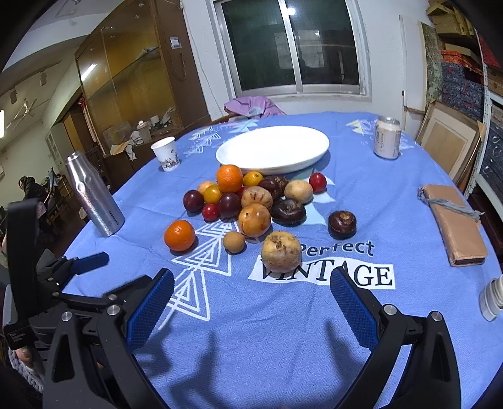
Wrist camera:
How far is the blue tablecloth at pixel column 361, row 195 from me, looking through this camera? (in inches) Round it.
about 11 in
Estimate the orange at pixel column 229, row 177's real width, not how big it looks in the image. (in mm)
about 41 mm
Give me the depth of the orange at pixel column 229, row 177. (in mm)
about 288 mm
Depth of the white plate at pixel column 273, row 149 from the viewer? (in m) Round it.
about 0.46 m
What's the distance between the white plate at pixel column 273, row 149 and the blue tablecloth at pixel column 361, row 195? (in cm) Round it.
about 25 cm
